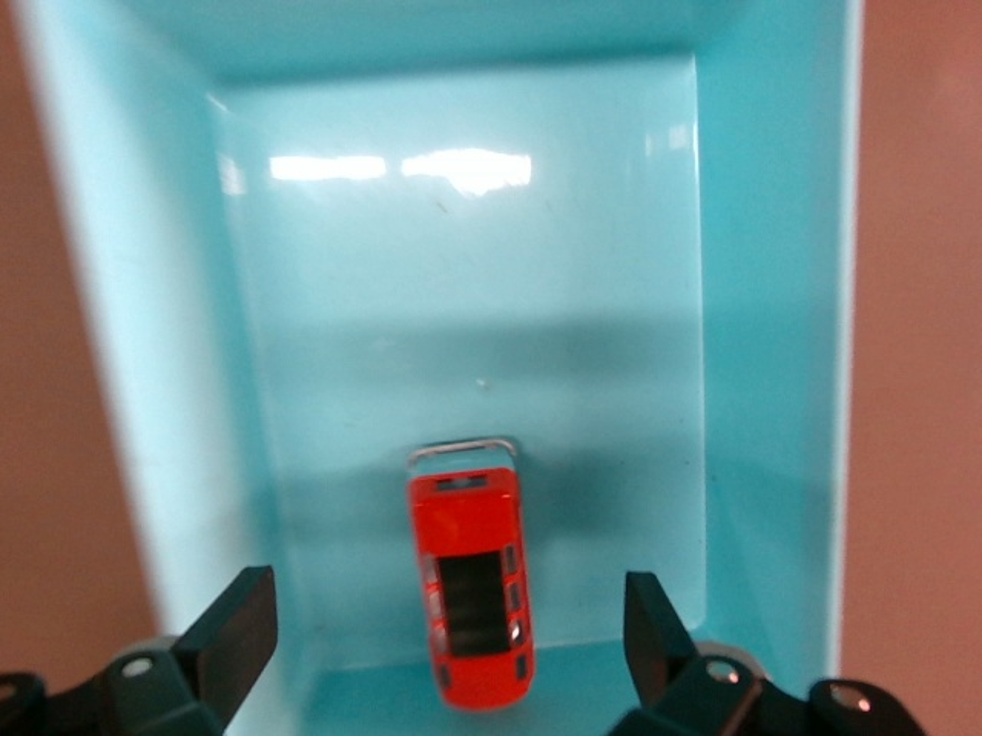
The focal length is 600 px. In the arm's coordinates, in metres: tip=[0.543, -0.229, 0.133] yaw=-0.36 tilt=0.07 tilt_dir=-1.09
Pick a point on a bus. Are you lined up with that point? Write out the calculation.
Bus: pixel (474, 591)
Spot straight below the gripper: (456, 468)
Offset right in the picture ≈ 0.008 m
Offset up in the picture ≈ -0.048 m
Picture right, in the arm's axes = (cos(yaw), sin(yaw)) = (cos(-0.36), sin(-0.36)) = (0.936, -0.352)
Picture up, in the arm's axes = (-sin(yaw), cos(yaw)) = (0.352, 0.936)
Move = offset right × picture right + offset up × picture up = 0.008 × (0.936, -0.352) + (-0.048) × (0.352, 0.936) = (-0.009, -0.048) m
Goal = tip + move = (0.543, -0.229) + (-0.009, -0.048) = (0.534, -0.277) m
Distance to move = √((-0.009)² + (-0.048)²) = 0.049 m
Lined up (within 0.02 m)? 0.049 ≥ 0.02, so no
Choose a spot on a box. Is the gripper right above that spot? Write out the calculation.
Box: pixel (752, 307)
Spot straight below the gripper: (456, 468)
Offset right in the picture ≈ 0.124 m
Offset up in the picture ≈ 0.070 m
Picture right, in the arm's axes = (cos(yaw), sin(yaw)) = (cos(-0.36), sin(-0.36)) = (0.936, -0.352)
Picture up, in the arm's axes = (-sin(yaw), cos(yaw)) = (0.352, 0.936)
Move = offset right × picture right + offset up × picture up = 0.124 × (0.936, -0.352) + 0.070 × (0.352, 0.936) = (0.141, 0.022) m
Goal = tip + move = (0.543, -0.229) + (0.141, 0.022) = (0.684, -0.207) m
Distance to move = √(0.141² + 0.022²) = 0.143 m
Lined up (within 0.02 m)? 0.143 ≥ 0.02, so no
